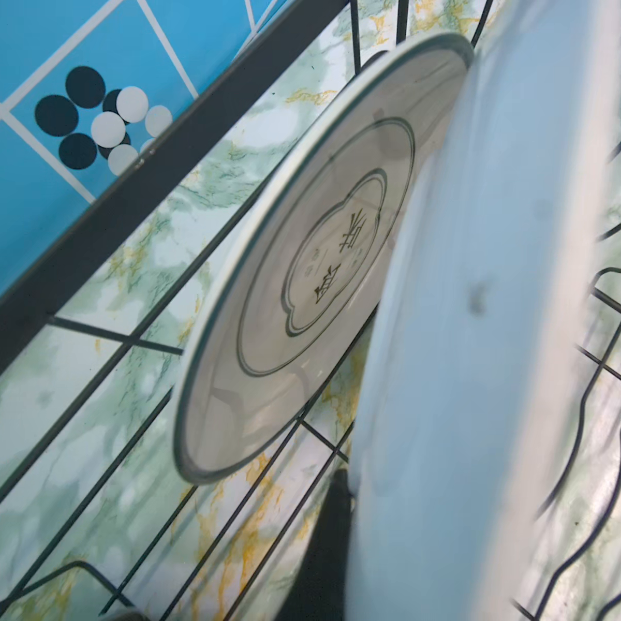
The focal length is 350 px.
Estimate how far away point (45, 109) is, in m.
0.219
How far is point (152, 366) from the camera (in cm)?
23.1
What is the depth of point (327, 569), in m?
0.061
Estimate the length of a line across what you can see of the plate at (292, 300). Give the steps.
Physical span ~ 13.4 cm
Opposite edges: (206, 482), (415, 37)
Apparent span = sqrt((415 - 206)**2 + (482 - 37)**2) = 492 px
